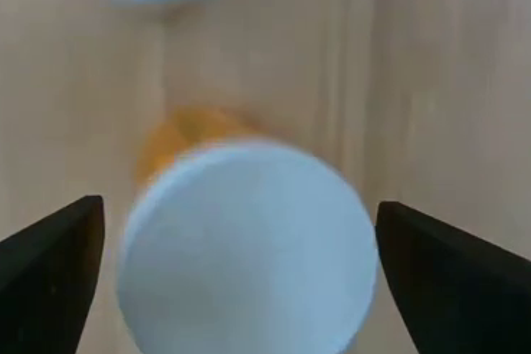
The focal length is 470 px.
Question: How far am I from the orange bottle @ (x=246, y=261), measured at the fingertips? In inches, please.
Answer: That's about 1.4 in.

